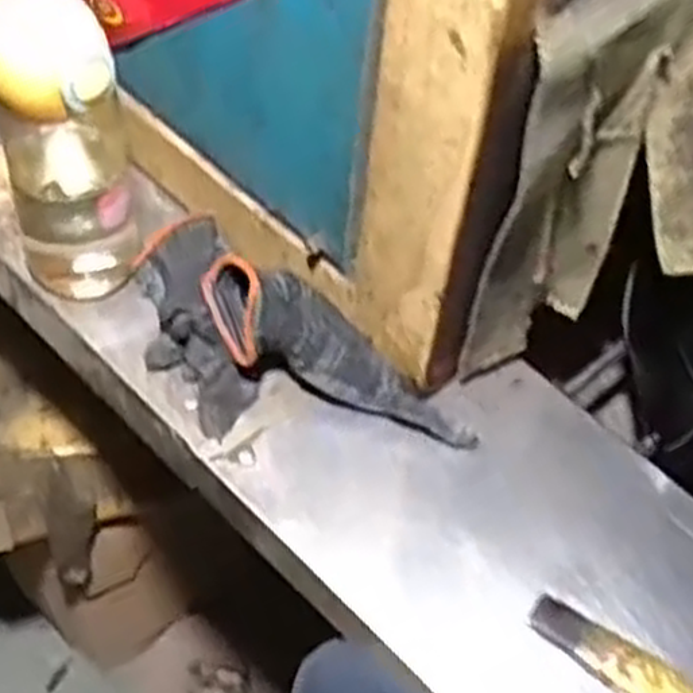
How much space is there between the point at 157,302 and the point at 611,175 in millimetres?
298

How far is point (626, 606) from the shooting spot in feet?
1.946

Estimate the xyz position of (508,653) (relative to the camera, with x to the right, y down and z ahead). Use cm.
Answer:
(9.1, 17.0, 56.9)

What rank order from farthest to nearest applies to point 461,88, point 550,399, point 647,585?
point 550,399
point 647,585
point 461,88

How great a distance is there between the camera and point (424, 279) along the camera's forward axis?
22.92 inches

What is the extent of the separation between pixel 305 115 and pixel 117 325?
19.6cm

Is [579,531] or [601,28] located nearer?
[601,28]

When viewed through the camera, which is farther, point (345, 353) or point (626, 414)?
point (626, 414)

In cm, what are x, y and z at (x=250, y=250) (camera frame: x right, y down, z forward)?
(-6.4, -6.3, 70.2)

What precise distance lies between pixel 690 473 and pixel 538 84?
0.411 meters

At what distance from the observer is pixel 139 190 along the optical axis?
0.767 metres

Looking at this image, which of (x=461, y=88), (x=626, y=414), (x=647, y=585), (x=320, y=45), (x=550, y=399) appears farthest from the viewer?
(x=626, y=414)

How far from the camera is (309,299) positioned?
660 millimetres

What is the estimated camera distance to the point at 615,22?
1.641 ft

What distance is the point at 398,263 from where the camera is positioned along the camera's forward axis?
1.945ft

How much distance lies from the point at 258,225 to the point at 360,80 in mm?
174

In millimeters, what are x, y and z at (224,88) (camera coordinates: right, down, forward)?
(-73, -152, 644)

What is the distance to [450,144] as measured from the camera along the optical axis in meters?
0.502

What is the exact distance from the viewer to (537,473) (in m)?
0.647

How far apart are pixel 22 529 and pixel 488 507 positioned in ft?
1.628

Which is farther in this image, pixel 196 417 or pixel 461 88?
pixel 196 417

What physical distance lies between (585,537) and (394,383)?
0.149 metres

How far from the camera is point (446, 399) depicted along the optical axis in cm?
67.4
